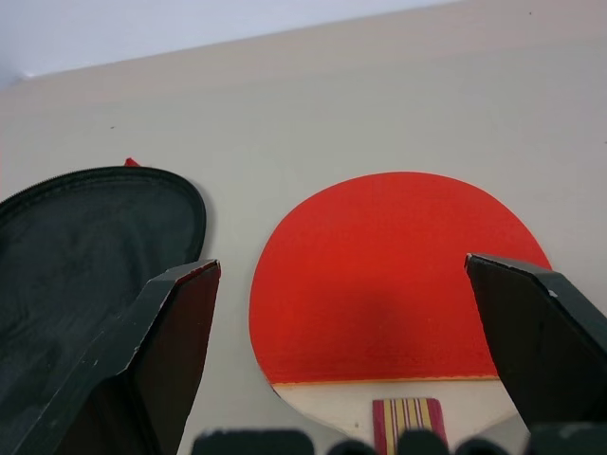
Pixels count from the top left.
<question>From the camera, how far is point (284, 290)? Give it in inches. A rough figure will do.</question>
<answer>8</answer>
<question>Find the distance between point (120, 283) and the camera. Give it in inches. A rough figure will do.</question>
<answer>10</answer>
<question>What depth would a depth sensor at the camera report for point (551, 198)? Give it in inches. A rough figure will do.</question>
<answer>9</answer>
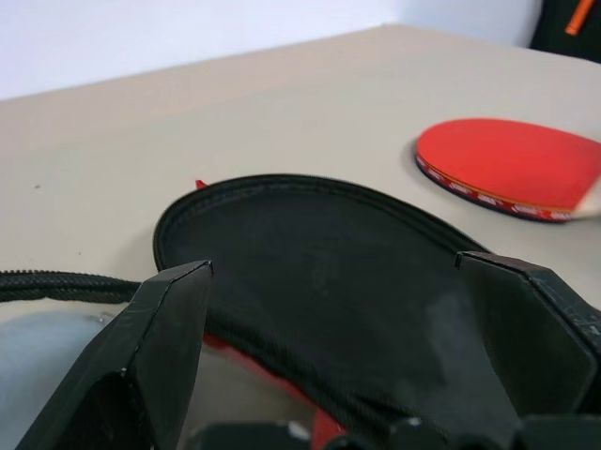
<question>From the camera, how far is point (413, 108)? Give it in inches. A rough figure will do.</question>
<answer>16</answer>
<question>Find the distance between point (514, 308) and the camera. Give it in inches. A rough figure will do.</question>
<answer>3</answer>
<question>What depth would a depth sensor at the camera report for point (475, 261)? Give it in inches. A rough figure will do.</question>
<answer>4</answer>
